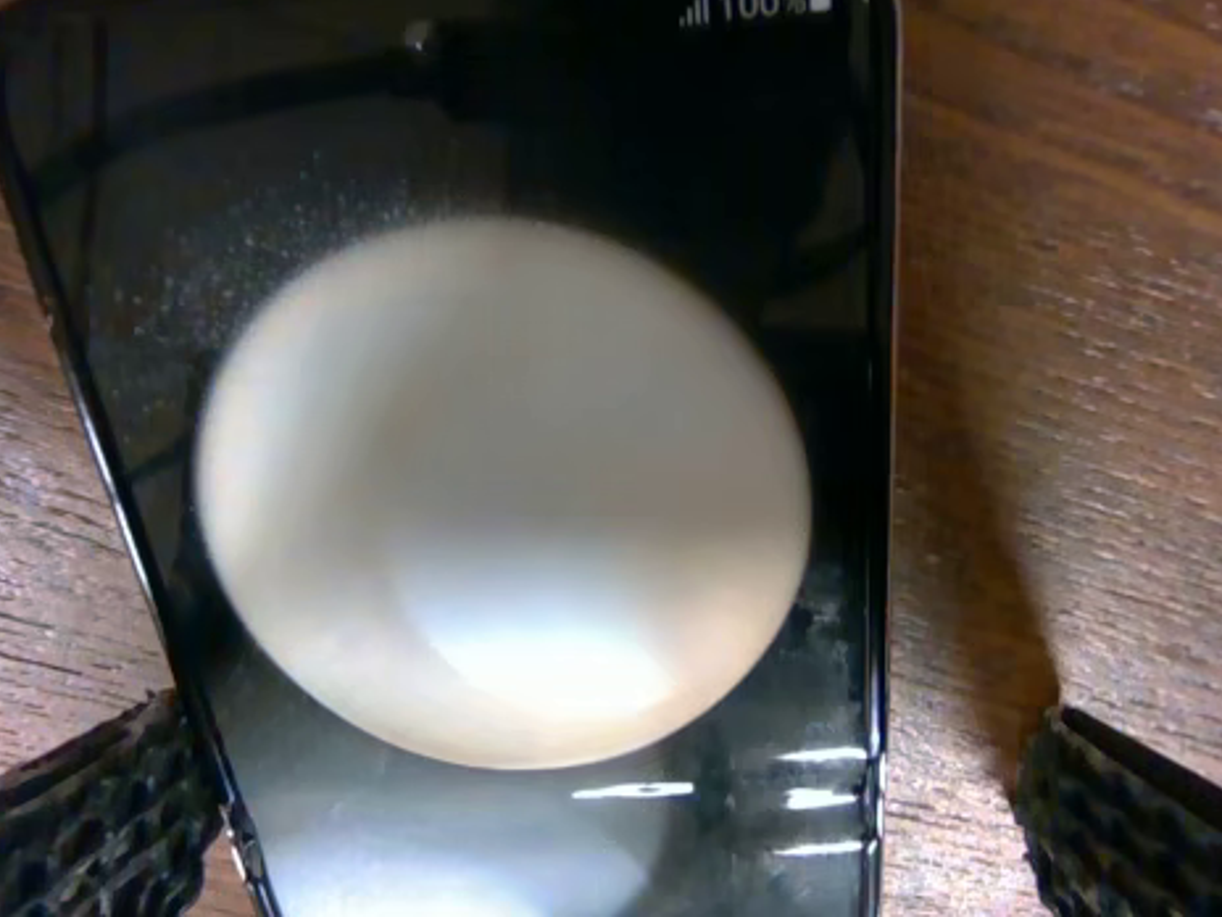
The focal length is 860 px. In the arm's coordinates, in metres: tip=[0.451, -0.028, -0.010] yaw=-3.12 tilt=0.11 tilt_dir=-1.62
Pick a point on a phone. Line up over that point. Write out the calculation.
Phone: pixel (243, 117)
Going straight down, the gripper lands at: (630, 746)
Offset right in the image ~ -0.033 m
Offset up in the image ~ 0.065 m
Image right, in the arm's axes = (cos(yaw), sin(yaw)) = (cos(-3.12), sin(-3.12)) = (-1.000, -0.022)
Image up, in the arm's axes = (-sin(yaw), cos(yaw)) = (0.022, -1.000)
Move = offset right * image right + offset up * image up = -0.033 * (-1.000, -0.022) + 0.065 * (0.022, -1.000) = (0.034, -0.064) m
Goal = tip + move = (0.451, -0.028) + (0.034, -0.064) = (0.485, -0.092) m
Distance to move = sqrt(0.034**2 + (-0.064)**2) = 0.072 m
Lined up to begin with (within 0.02 m)? 0.072 >= 0.02, so no
